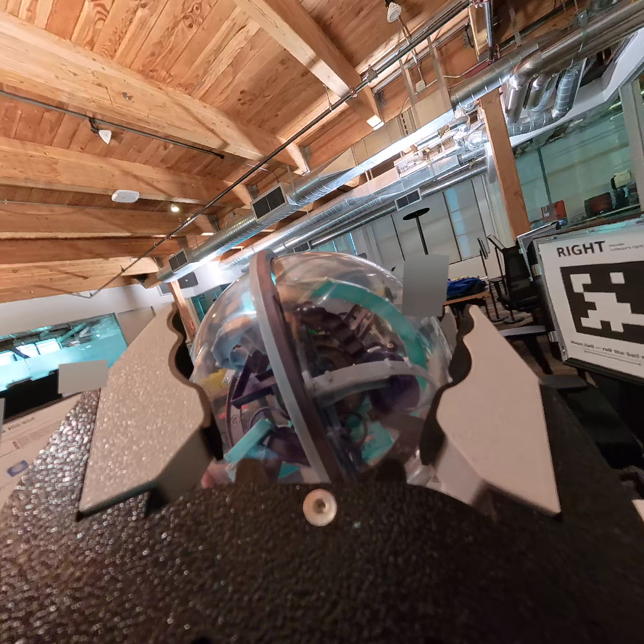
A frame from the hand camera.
What's the distance between the marker board at (599, 303) and the maze ball at (313, 362)? Roughly is fine.

roughly 656 millimeters

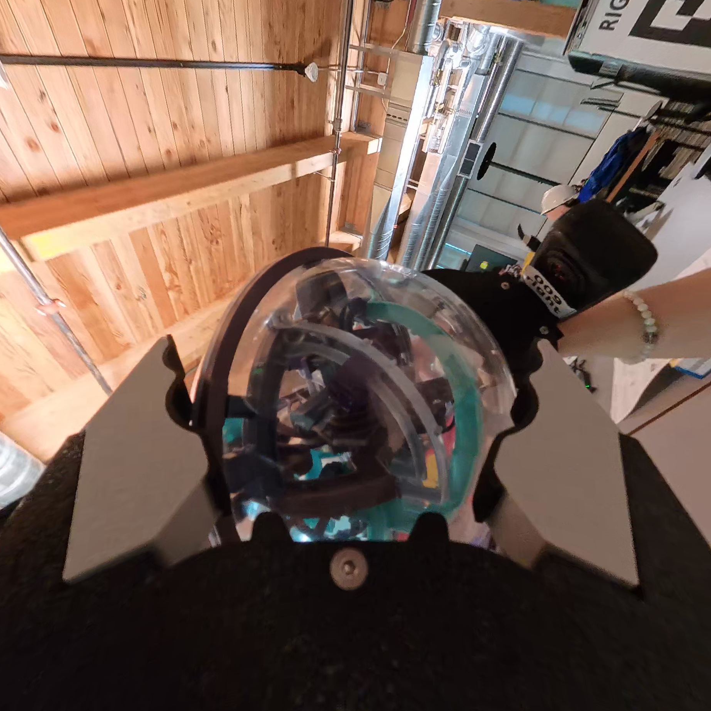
What's the distance between the maze ball at (342, 405) and point (407, 19)? Roughly is fine.

roughly 4495 millimeters

